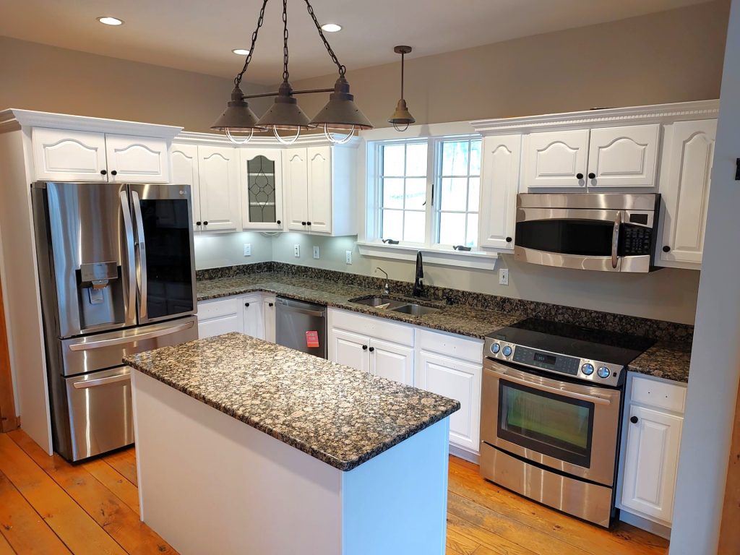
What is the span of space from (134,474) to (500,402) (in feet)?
7.41

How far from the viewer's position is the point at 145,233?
3.33m

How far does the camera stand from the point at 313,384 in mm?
2027

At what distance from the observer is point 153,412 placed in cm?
236

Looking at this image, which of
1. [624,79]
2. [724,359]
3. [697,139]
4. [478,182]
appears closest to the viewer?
[724,359]

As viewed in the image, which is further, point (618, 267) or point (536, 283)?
point (536, 283)

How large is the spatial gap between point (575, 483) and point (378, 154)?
278 cm

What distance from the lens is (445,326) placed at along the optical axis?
3.20 metres

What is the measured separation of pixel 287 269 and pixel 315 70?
183cm

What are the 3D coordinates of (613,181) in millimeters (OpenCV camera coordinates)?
(1294, -510, 2752)

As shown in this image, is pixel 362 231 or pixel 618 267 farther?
pixel 362 231

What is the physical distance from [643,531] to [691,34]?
260 cm

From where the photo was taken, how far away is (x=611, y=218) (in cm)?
271

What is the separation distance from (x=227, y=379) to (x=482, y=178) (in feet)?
6.65

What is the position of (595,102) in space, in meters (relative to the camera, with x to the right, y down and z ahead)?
(1.33, -1.03, 3.07)

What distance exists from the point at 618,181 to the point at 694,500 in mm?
1551

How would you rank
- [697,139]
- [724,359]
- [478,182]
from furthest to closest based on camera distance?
[478,182]
[697,139]
[724,359]

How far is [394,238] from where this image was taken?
14.0 ft

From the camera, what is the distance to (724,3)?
102 inches

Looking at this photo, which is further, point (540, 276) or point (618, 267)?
point (540, 276)

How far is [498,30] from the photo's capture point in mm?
3146

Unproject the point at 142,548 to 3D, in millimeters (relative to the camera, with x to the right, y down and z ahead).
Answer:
(-1101, 1307, 2498)

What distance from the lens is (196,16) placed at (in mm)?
2891
